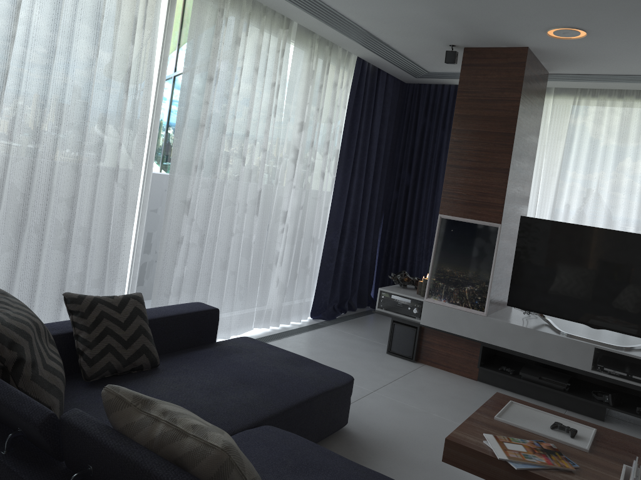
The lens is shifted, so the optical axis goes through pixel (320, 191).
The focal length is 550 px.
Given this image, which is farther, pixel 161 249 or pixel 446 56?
pixel 446 56

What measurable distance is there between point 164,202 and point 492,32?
103 inches

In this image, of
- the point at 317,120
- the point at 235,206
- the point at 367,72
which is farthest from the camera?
the point at 367,72

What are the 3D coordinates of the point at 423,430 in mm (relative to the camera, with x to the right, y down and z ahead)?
(591, 1377, 3174)

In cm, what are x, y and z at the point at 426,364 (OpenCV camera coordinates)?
(85, 138, 441)

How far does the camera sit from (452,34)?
4115mm

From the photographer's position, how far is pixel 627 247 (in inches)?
151

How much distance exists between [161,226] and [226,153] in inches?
27.3

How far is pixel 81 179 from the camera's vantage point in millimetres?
3171

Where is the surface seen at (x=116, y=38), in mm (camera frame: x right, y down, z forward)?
(-1174, -876, 3176)

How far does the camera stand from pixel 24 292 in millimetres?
2951

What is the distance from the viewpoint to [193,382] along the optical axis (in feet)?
8.23

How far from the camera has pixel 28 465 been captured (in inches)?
59.8

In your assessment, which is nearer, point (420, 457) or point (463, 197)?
point (420, 457)

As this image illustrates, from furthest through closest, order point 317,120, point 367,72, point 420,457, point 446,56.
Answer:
point 367,72
point 317,120
point 446,56
point 420,457

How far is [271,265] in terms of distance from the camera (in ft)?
15.2

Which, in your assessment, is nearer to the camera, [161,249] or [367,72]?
[161,249]

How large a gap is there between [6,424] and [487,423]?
77.1 inches

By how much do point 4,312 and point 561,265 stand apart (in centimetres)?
358

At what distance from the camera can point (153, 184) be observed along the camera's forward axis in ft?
12.4

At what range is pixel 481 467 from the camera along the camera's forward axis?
7.32ft

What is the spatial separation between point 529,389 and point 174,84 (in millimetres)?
3324

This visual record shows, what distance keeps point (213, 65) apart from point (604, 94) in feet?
12.1
